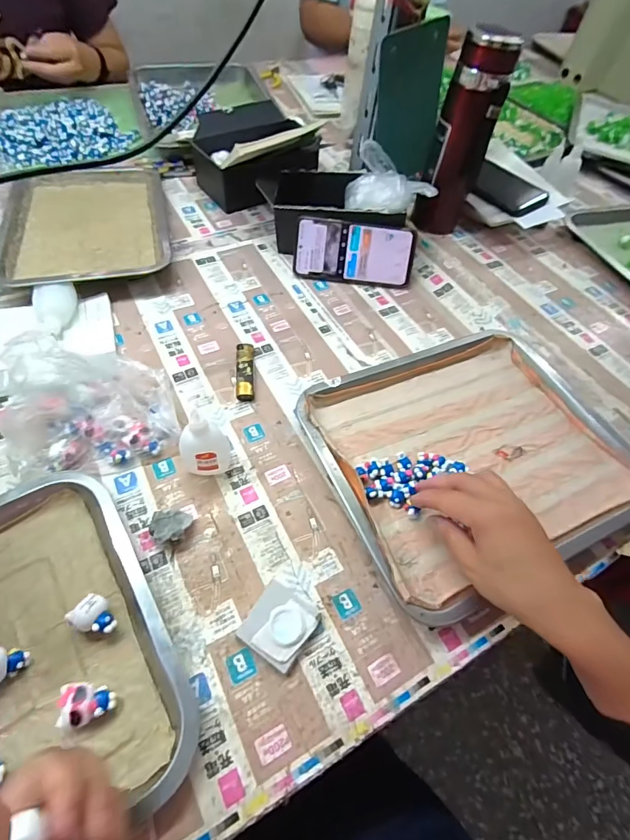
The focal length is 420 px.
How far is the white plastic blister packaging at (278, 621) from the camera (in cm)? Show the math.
Edge pixels: (303, 588), (257, 655)
Real size parallel to the image plane ≈ 6.4 cm
Size in the image = √((303 - 257)² + (655 - 588)²) = 81 px
Depth = focal length × real size / size in the image = 420 × 6.4 / 81 = 33.2 cm
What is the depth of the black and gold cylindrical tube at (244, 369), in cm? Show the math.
Edge pixels: (245, 343), (244, 402)
Real size parallel to the image plane ≈ 6.7 cm
Size in the image = √((245 - 244)² + (402 - 343)²) = 59 px
Depth = focal length × real size / size in the image = 420 × 6.7 / 59 = 47.7 cm
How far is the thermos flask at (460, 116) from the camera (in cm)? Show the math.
Edge pixels: (498, 27), (431, 234)
Real size parallel to the image plane ≈ 29.6 cm
Size in the image = √((498 - 431)² + (234 - 27)²) = 218 px
Depth = focal length × real size / size in the image = 420 × 29.6 / 218 = 57.0 cm
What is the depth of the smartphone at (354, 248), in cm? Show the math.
Edge pixels: (295, 244), (413, 258)
Real size parallel to the image plane ≈ 16.6 cm
Size in the image = √((413 - 295)² + (258 - 244)²) = 119 px
Depth = focal length × real size / size in the image = 420 × 16.6 / 119 = 58.6 cm
